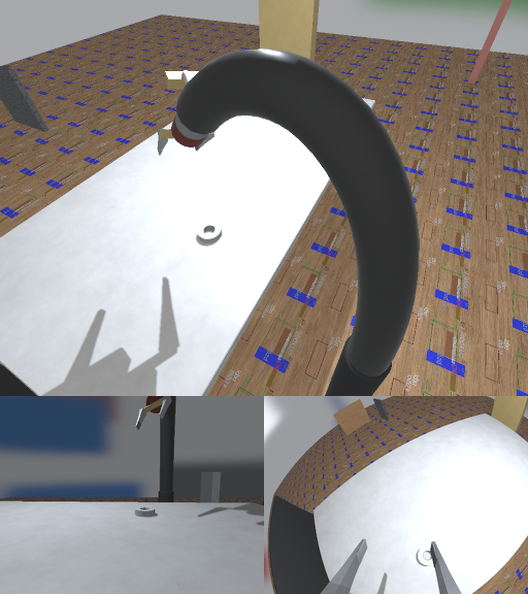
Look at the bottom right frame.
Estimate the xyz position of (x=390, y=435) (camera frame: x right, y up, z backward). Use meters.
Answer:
(-0.103, 1.005, -1.851)

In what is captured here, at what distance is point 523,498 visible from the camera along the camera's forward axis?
29.9cm

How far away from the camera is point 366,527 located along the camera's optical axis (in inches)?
18.05

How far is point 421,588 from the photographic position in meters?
0.29

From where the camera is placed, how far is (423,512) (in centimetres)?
41.8

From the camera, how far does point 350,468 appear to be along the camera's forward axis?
1.75 metres

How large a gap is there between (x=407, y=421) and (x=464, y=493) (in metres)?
2.12

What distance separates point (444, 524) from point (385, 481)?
0.32m

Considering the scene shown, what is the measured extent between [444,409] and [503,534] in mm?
2724

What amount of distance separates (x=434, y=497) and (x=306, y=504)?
7.510 ft

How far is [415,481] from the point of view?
1.602 feet

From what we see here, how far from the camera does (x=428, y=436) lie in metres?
0.61

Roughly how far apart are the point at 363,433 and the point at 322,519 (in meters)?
2.21

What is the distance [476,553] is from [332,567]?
23.56 inches

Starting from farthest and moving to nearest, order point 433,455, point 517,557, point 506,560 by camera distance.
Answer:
point 517,557, point 433,455, point 506,560

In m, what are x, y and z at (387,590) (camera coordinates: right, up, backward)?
(-0.041, -0.333, -0.321)

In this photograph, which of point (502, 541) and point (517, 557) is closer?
point (502, 541)

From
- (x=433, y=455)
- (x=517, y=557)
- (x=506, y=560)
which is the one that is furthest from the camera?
(x=517, y=557)

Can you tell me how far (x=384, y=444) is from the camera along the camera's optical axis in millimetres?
1784

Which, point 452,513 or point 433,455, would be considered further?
point 433,455

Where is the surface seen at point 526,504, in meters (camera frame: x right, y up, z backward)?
(0.558, -0.022, -0.281)

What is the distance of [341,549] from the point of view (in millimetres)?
445
